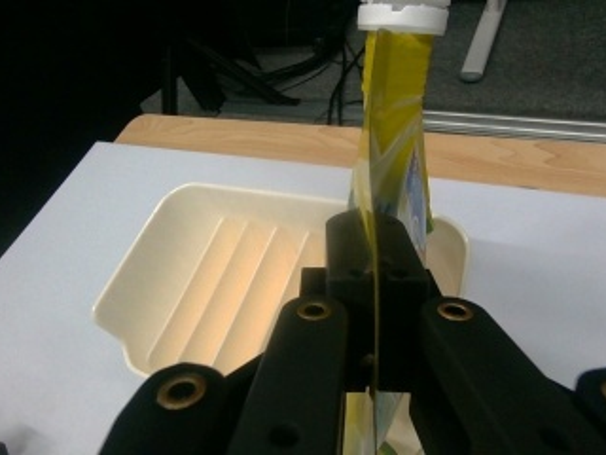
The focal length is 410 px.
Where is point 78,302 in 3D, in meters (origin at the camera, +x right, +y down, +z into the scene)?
(-0.230, 0.077, 0.429)

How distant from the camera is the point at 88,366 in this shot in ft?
1.248

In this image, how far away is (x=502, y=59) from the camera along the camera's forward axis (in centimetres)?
139.6

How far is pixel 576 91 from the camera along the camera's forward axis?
1.229 meters

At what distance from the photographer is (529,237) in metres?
0.325

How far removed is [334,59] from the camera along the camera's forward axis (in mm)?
1682

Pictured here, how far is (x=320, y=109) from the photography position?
1527 mm

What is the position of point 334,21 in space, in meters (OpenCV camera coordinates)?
(0.134, -0.872, 1.736)

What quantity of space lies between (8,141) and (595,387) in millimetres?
1269

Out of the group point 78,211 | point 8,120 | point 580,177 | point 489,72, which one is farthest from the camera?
point 489,72

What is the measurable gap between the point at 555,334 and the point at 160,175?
1.449ft

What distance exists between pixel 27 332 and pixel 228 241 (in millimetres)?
253

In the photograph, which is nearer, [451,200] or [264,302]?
[264,302]

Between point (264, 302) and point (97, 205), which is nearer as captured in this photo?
point (264, 302)

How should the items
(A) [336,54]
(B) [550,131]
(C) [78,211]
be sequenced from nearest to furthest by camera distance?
(C) [78,211], (B) [550,131], (A) [336,54]

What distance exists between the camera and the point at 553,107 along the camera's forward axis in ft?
4.005

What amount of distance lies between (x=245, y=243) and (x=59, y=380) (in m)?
0.221

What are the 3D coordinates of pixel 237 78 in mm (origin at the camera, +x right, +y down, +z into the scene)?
(-243, -556, 1546)

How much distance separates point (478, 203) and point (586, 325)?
0.416 feet

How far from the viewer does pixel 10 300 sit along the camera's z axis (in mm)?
460

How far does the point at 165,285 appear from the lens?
1.083ft

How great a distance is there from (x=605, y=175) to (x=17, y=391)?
0.571m

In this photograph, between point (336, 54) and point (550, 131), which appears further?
point (336, 54)
